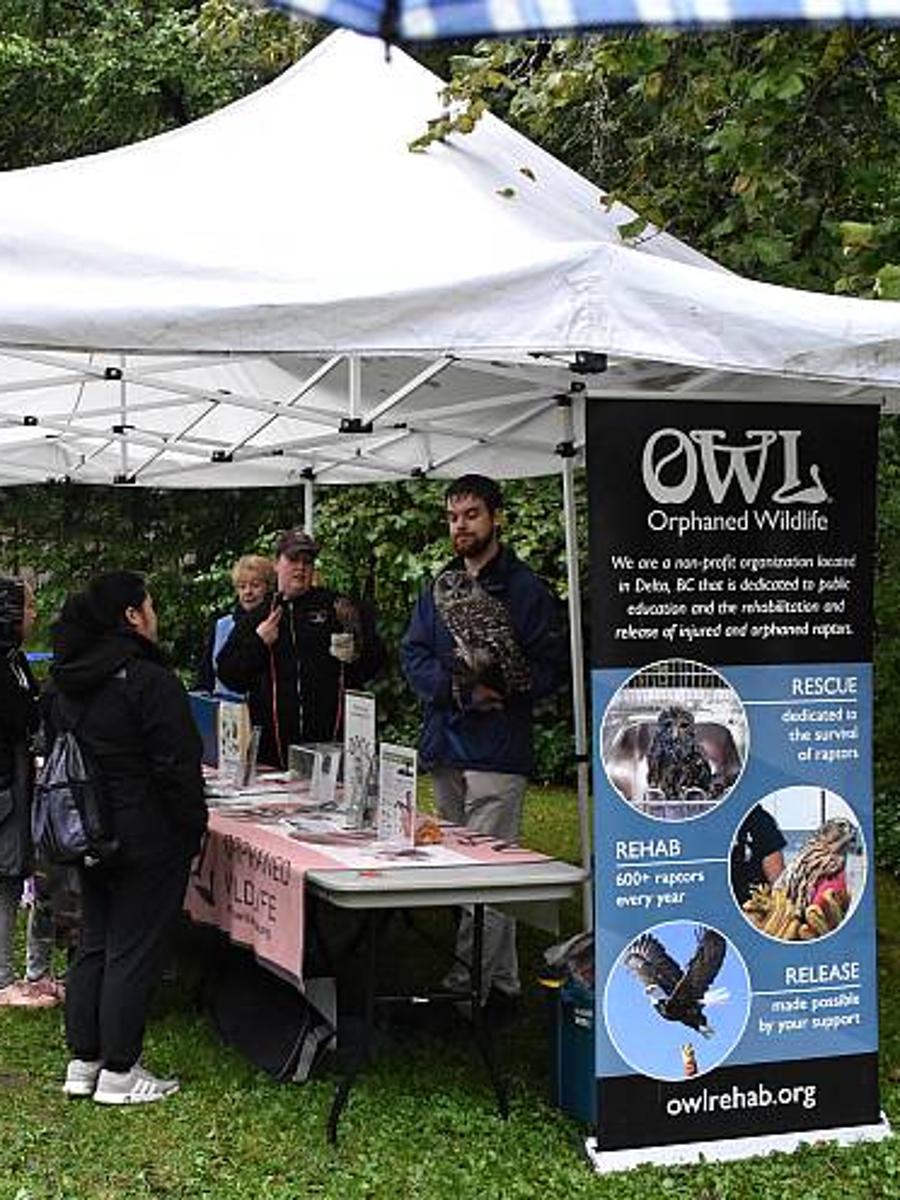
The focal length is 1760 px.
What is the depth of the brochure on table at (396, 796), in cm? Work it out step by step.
Edges: (399, 745), (395, 848)
Real size ≈ 34.1 cm
Size in pixels = √((399 - 395)² + (848 - 745)²) = 103 px
Depth = focal length × real size / size in pixels = 1760 × 34.1 / 103 = 582.7 cm
